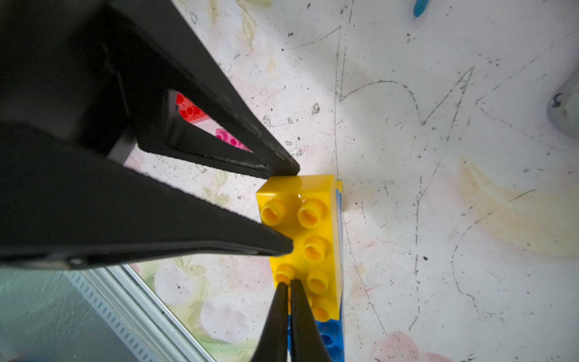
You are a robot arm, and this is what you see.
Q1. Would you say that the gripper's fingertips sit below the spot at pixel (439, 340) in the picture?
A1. no

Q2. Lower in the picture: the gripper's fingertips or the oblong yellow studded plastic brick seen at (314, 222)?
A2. the gripper's fingertips

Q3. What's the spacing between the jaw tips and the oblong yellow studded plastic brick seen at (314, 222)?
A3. 0.038 m

